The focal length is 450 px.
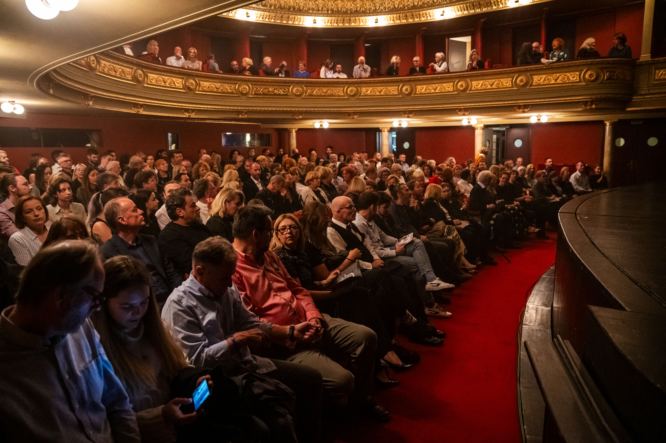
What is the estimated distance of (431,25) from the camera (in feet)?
47.5

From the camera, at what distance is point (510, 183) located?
840 cm

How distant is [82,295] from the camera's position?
49.2 inches

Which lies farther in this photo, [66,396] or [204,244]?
[204,244]

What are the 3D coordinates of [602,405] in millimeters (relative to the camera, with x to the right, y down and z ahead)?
(600, 411, 1001)

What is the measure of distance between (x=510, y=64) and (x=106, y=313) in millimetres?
14770

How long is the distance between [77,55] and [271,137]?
34.8 feet

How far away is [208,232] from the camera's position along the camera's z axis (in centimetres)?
352

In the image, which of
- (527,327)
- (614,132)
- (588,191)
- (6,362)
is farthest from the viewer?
(614,132)

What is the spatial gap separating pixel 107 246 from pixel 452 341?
110 inches

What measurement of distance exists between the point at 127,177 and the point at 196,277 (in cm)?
424

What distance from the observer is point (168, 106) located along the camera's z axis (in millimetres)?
10859

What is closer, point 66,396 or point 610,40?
point 66,396

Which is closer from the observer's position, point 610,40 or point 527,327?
point 527,327

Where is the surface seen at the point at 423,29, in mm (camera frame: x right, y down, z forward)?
(2945, -6271, 14664)

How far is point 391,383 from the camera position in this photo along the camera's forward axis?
3.11 metres

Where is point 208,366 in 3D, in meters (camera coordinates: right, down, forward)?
(-0.56, 0.65, 2.01)

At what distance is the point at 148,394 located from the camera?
1.59m

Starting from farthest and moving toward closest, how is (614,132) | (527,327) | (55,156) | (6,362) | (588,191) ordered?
(614,132), (588,191), (55,156), (527,327), (6,362)

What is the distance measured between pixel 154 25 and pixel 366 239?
2.75 meters

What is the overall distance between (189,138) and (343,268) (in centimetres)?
1130

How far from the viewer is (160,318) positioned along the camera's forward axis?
171cm

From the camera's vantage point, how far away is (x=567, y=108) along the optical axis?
11.4 m
